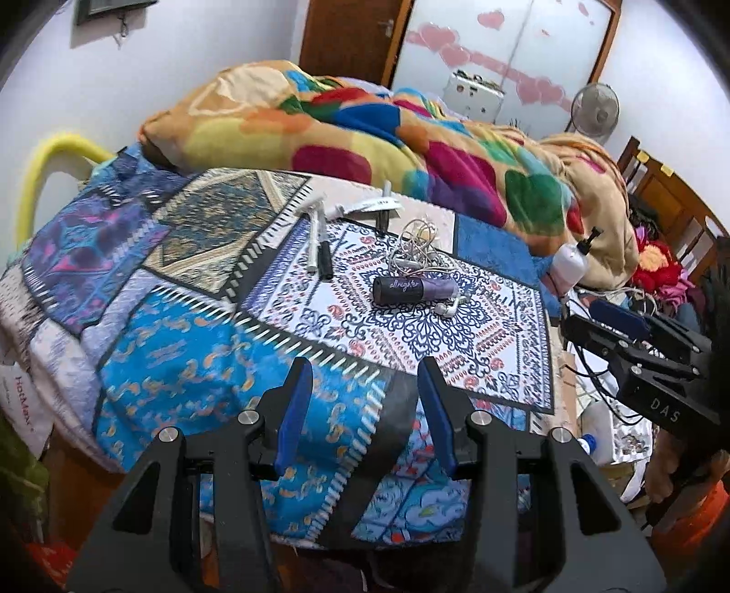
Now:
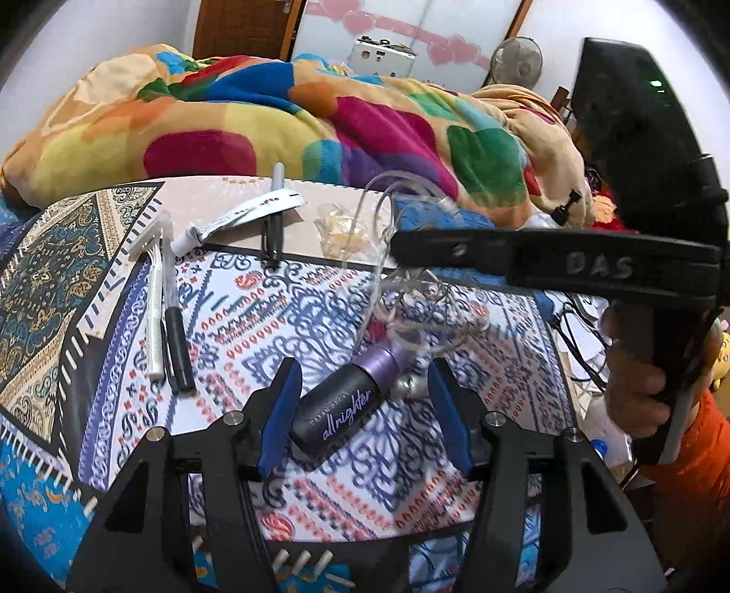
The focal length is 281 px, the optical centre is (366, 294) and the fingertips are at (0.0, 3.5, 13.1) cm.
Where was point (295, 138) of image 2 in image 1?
[398, 164]
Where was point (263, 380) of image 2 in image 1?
[368, 283]
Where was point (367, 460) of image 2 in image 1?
[411, 330]
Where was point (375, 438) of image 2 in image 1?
[418, 322]
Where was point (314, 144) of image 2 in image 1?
[411, 172]
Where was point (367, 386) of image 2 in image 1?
[419, 286]
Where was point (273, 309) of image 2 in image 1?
[378, 255]
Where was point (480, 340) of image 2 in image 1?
[491, 300]
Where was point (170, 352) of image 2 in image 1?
[322, 261]
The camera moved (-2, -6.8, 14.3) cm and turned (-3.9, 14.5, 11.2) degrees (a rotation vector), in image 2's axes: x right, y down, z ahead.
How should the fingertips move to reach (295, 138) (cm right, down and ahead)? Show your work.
Match in image 1: (398, 164)
Lens distortion: too large to triangulate
Estimated depth ≈ 27.6 cm
Right of the camera ≈ -8.0 cm
Down from the camera ≈ -17.8 cm
From the fingertips = (right, down, depth) − fingertips = (-8.0, -17.8, 27.6) − (0.0, 3.5, 13.1) = (-8.0, -21.3, 14.5) cm
Between the fingers? no
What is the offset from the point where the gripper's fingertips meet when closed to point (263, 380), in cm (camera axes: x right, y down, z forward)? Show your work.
Match in image 1: (368, 283)
Lens distortion: too large to triangulate
Estimated depth ≈ 13.2 cm
Right of the camera ≈ -5.2 cm
Down from the camera ≈ 4.4 cm
From the fingertips = (right, down, depth) − fingertips = (-5.2, 4.4, 13.2) − (0.0, 3.5, 13.1) = (-5.2, 0.9, 0.1) cm
Between the fingers? no
